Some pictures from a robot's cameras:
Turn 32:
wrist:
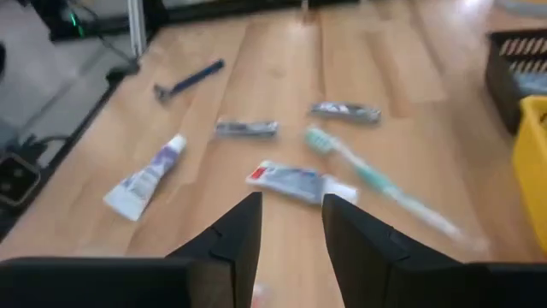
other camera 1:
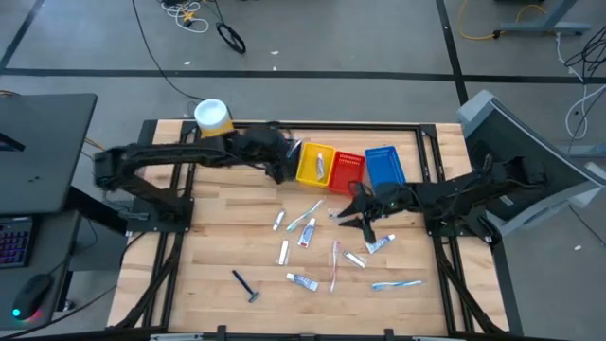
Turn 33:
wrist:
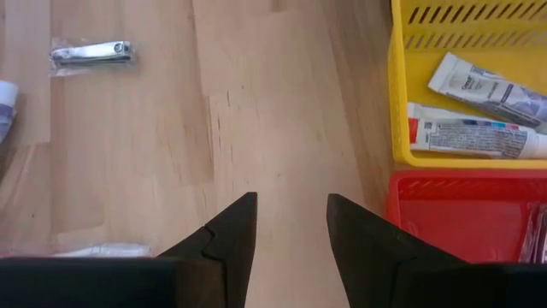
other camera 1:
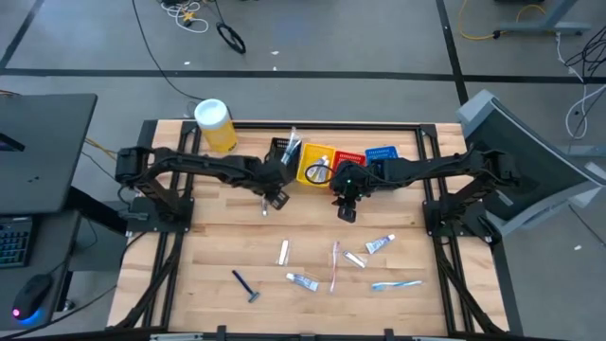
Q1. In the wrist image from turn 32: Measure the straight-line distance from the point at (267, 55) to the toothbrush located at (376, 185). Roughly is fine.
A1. 28 cm.

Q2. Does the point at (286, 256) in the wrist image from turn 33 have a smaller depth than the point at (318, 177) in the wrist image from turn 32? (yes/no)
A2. Yes.

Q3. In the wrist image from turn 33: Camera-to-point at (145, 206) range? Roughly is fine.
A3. 22 cm.

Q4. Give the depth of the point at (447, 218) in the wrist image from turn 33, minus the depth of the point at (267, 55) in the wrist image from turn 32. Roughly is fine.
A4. -24 cm.

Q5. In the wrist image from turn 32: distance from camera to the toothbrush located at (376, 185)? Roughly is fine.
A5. 24 cm.

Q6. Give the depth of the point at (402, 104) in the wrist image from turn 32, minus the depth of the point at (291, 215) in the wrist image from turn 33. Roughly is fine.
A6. 10 cm.

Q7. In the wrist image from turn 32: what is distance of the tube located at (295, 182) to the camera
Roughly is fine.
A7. 25 cm.

